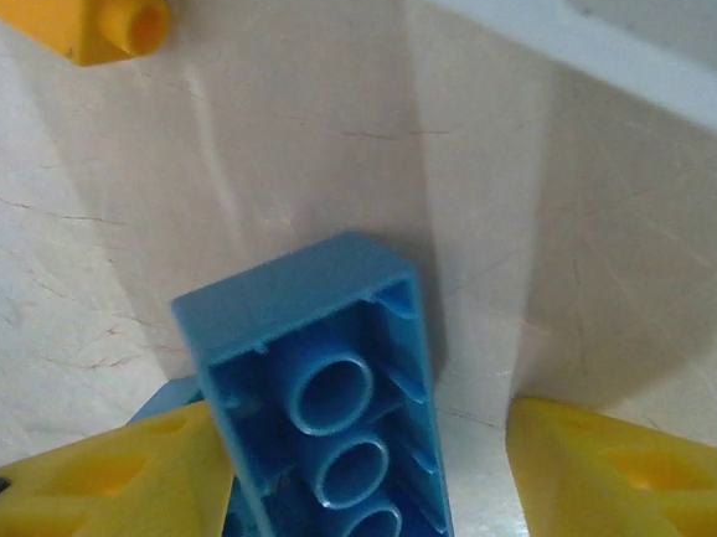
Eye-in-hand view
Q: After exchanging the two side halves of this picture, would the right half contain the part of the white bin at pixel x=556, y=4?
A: No
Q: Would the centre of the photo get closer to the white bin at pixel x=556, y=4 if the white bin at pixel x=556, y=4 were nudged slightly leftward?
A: Yes
